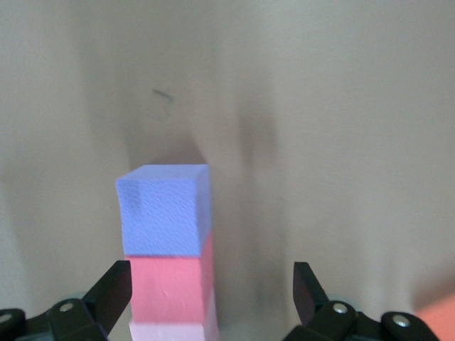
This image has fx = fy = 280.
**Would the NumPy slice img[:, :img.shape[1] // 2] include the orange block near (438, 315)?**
no

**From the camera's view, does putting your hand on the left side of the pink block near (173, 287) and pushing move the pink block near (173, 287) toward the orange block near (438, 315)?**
yes

